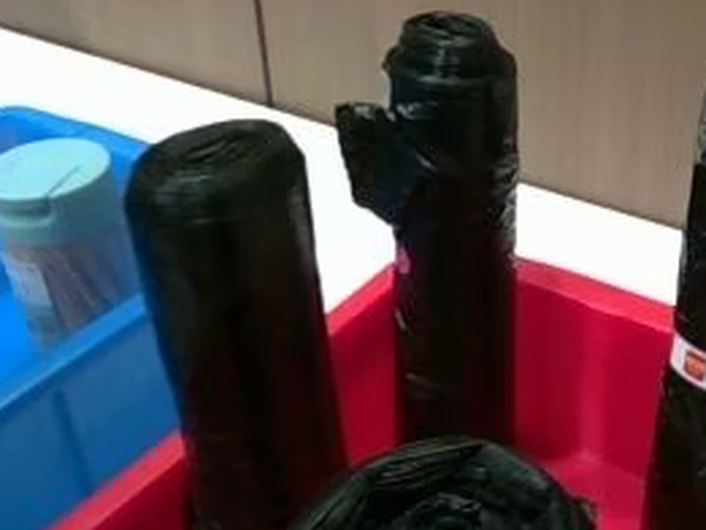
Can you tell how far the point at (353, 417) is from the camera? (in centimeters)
36.6cm

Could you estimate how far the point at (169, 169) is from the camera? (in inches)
9.4in

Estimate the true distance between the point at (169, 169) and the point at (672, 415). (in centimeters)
15.3cm

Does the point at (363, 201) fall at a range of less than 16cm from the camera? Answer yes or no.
no

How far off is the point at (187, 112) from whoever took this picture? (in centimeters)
65.8cm

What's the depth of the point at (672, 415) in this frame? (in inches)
11.5in

